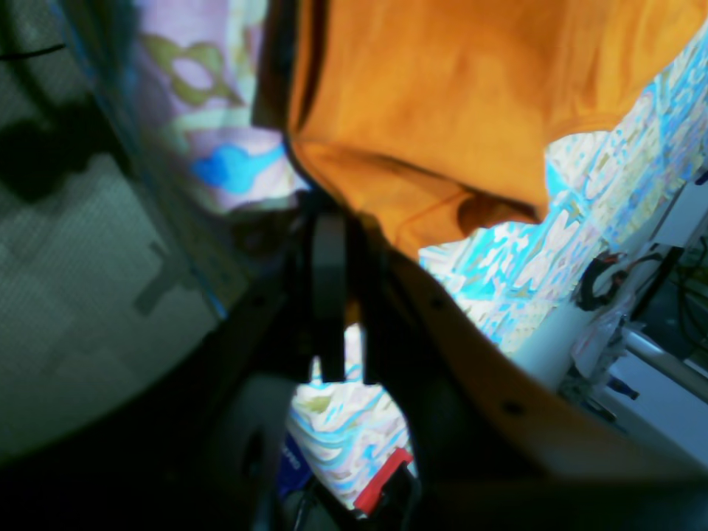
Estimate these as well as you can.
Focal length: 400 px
the surface at (x=165, y=316) vs the surface at (x=52, y=355) farther:
surface at (x=165, y=316)
estimated depth of the surface at (x=236, y=209) (inches):
3.9
the surface at (x=52, y=355) to the surface at (x=213, y=77) dist (inches):
37.9
the surface at (x=25, y=106)–the surface at (x=186, y=284) distance (inches):
18.1
camera range to the surface at (x=25, y=106) (inches):
23.8
the surface at (x=165, y=316) / the surface at (x=281, y=126) distance (inches):
38.0
the surface at (x=213, y=77) distance from lens (inches):
3.1
